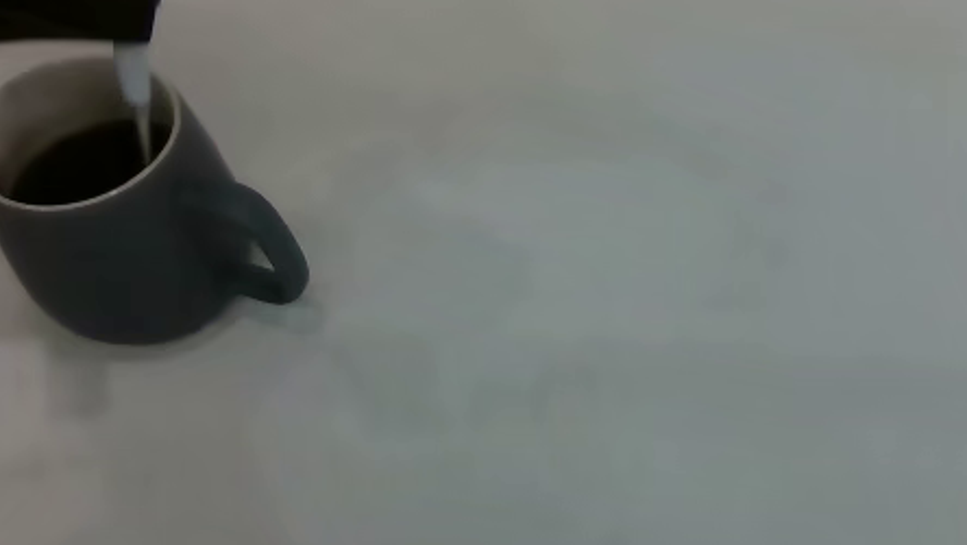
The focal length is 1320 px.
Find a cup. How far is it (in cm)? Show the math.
Pixel: (142, 260)
Endpoints: (21, 277), (215, 148)
Size in pixels = sqrt((215 - 21)**2 + (277 - 148)**2) = 233 px
Real size ~ 9.5 cm
Distance = focal length * real size / size in pixels = 1320 * 9.5 / 233 = 53.8 cm
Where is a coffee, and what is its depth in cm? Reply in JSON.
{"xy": [99, 160], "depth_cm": 55.7}
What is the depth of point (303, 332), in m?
0.580
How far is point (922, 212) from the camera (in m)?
0.613
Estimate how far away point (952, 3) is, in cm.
68.2
